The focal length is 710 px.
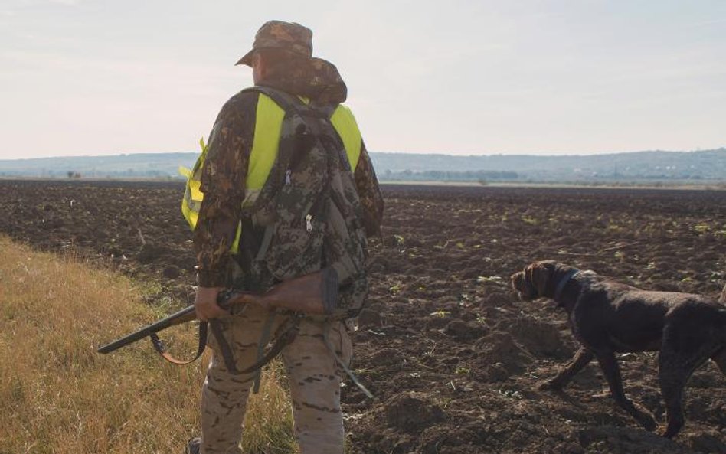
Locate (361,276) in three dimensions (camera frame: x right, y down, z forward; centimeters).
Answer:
(-1, 23, 322)

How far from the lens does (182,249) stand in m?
14.3

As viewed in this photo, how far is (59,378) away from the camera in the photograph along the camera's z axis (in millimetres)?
5410

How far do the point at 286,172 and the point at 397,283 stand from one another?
7855 mm

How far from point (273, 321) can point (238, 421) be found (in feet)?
1.98

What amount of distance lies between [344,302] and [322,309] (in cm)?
20

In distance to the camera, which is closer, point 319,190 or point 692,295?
point 319,190

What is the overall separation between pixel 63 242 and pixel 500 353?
459 inches

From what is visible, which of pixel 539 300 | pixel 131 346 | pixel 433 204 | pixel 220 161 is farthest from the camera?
pixel 433 204

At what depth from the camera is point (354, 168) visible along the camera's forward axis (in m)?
3.44

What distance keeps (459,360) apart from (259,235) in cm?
392

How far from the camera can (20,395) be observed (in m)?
5.24

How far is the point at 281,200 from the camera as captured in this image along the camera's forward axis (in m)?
3.06

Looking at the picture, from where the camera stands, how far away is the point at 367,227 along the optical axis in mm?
3564

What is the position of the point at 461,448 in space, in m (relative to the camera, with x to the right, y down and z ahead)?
(0.65, 1.45, 4.63)

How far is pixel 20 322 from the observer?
23.5 ft

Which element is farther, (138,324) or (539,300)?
(539,300)

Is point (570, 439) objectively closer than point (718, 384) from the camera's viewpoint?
Yes

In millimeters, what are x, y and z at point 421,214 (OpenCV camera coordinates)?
(2095, -438, 25266)

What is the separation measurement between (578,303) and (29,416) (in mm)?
4177

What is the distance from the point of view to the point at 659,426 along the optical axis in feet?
16.9

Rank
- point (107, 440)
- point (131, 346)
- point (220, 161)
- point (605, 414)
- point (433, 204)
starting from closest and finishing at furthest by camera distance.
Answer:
point (220, 161) → point (107, 440) → point (605, 414) → point (131, 346) → point (433, 204)

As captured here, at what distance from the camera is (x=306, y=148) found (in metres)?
3.09
